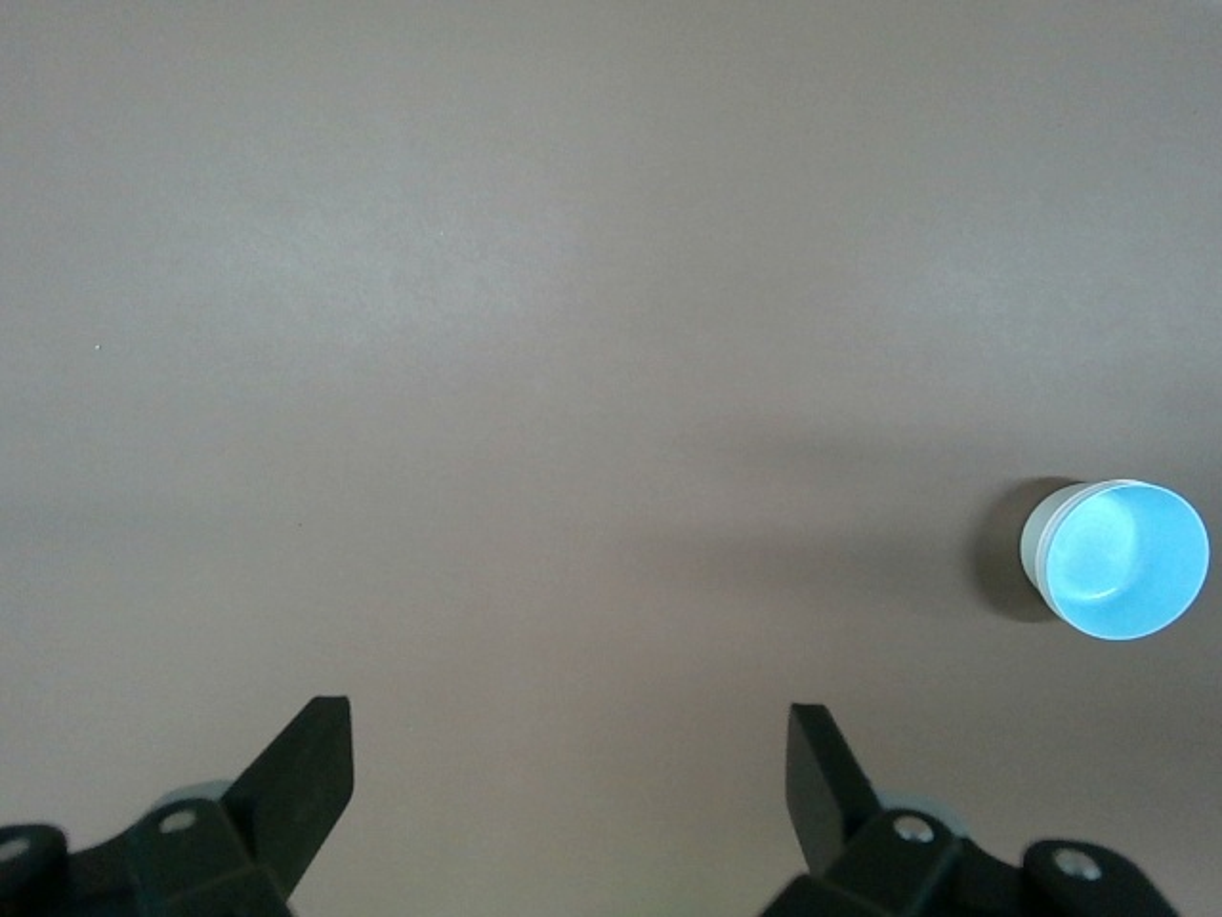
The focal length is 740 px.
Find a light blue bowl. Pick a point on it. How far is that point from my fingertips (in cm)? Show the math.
Where the fingertips would meet: at (570, 746), depth ≈ 16.4 cm
Light blue bowl: at (1114, 549), depth ≈ 56.8 cm
Ahead = object depth - fingertip depth = 56.8 - 16.4 = 40.4 cm
Right of the fingertips ≈ 39.5 cm
Down from the fingertips ≈ 0.2 cm
Straight-line distance = sqrt(ahead^2 + right^2 + down^2) = sqrt(40.4^2 + 39.5^2 + 0.2^2) = 56.5 cm
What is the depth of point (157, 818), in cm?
10.4
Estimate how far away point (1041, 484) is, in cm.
58.7
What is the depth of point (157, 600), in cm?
60.4
